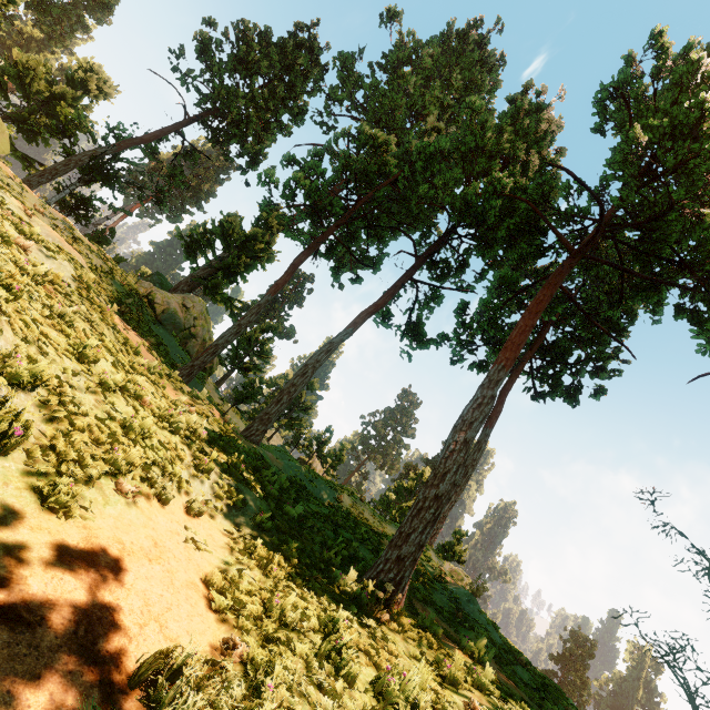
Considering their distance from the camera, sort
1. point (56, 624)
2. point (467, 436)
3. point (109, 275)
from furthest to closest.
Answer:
point (109, 275) > point (467, 436) > point (56, 624)

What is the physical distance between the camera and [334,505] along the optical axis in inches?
619

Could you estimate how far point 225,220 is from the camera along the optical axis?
2789 cm

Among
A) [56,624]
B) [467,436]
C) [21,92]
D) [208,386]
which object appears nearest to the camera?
[56,624]

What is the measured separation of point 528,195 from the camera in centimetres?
1778

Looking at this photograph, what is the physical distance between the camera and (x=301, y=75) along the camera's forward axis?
105 ft

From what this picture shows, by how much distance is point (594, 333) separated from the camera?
24.5 metres

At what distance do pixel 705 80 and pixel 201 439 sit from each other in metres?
23.9

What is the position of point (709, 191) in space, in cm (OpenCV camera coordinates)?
(1208, -558, 1210)

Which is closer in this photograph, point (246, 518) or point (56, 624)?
point (56, 624)

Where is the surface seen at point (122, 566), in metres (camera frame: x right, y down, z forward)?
(-2.86, 2.60, 4.38)

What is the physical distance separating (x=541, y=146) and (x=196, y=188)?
5849 cm

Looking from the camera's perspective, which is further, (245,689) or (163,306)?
(163,306)

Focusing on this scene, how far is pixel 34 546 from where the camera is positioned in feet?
12.2

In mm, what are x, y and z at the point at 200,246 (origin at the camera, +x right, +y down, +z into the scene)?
(-12397, -8665, 28438)

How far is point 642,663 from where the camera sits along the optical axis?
70750 millimetres

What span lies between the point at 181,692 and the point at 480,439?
20.2 m

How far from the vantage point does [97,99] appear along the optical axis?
32.9 meters

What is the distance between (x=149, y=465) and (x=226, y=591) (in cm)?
282

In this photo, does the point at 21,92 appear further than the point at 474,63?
No

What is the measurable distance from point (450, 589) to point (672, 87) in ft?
70.1

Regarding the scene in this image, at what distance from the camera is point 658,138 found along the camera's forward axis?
12.9m

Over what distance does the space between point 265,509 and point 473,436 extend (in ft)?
20.1
